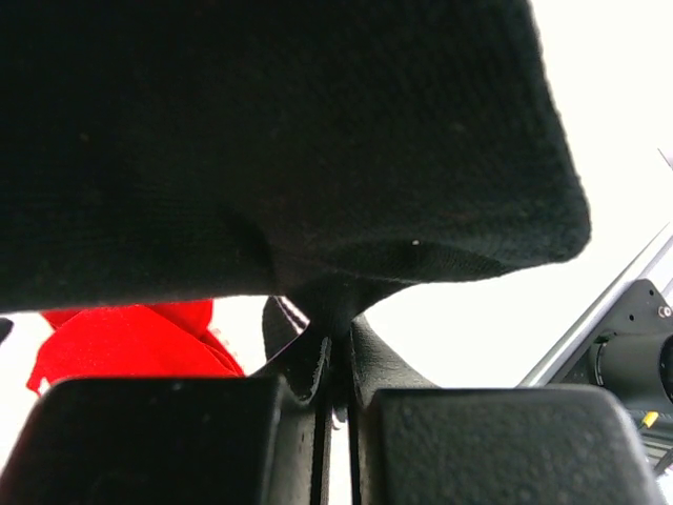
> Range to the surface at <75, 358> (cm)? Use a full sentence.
Relative to the camera, the surface at <75, 358> sits at a depth of 21.7 cm.
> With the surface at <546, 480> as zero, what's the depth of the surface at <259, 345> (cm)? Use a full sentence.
Behind the surface at <546, 480>, at a greater camera distance, sits the surface at <259, 345>, by 24.7 cm.
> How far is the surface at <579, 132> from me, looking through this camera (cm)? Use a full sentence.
The range from the camera to the surface at <579, 132> is 42.8 cm.
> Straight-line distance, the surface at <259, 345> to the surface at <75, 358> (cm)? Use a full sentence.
The distance of the surface at <259, 345> from the surface at <75, 358> is about 10.5 cm.
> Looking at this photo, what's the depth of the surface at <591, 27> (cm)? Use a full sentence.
In this image, the depth of the surface at <591, 27> is roughly 47.2 cm.
